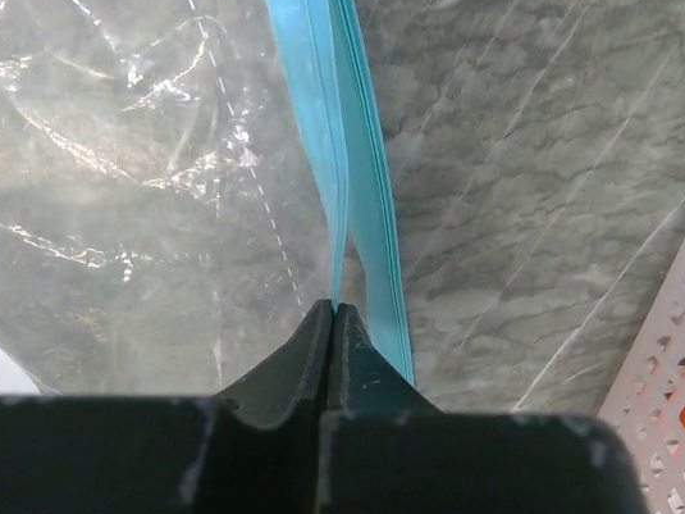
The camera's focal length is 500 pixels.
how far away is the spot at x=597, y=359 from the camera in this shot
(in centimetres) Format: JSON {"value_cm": 20.1}
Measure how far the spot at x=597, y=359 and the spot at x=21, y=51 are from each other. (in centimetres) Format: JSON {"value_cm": 22.0}
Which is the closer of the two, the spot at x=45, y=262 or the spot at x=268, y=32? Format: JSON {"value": "spot at x=268, y=32"}
